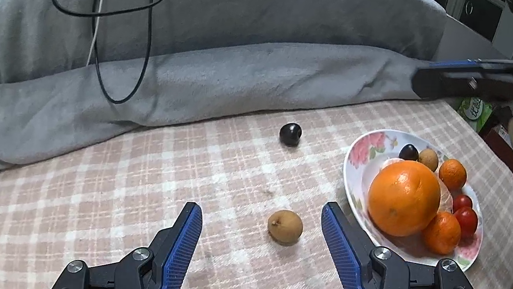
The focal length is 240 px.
1. Looking at the brown fruit at column 285, row 225, how wide is it?
Options: 1.6 centimeters | 2.7 centimeters
2.7 centimeters
2. Camera distance of the floral white plate at column 374, row 148?
Options: 46.6 centimeters | 12.4 centimeters | 24.1 centimeters
24.1 centimeters
3. how far away is the brown fruit at column 285, row 225 from the camera in this shot
Options: 17.1 centimeters | 8.1 centimeters
17.1 centimeters
